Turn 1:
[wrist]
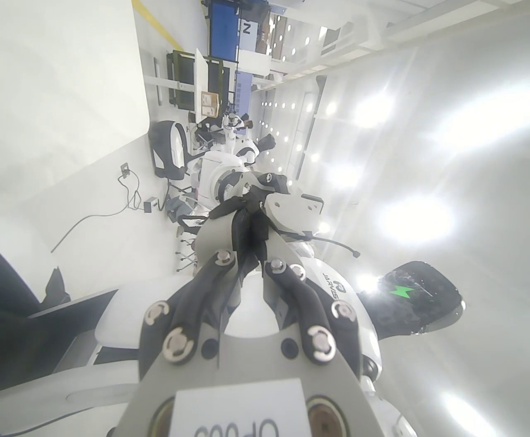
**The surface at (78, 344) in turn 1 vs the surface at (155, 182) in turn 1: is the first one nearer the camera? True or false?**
True.

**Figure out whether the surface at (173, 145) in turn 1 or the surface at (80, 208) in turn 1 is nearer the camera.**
The surface at (80, 208) in turn 1.

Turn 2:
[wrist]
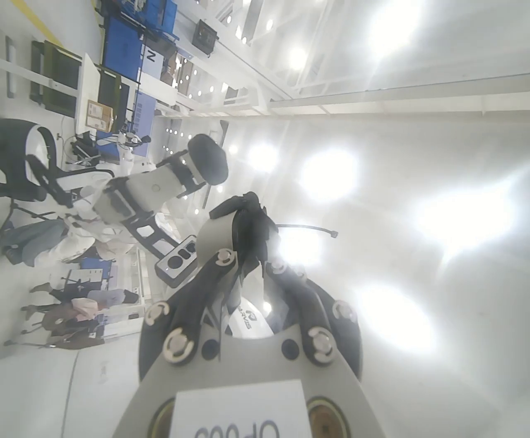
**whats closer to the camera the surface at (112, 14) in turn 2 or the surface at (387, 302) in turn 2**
The surface at (387, 302) in turn 2.

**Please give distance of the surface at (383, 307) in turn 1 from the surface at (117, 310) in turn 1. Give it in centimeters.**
66 cm.

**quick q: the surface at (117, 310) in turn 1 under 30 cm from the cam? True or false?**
False.

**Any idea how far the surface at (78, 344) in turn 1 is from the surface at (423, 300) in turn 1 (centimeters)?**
99 cm.

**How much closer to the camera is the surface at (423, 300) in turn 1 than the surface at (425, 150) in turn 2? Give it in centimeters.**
143 cm.

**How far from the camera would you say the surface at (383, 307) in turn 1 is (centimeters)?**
51 cm.

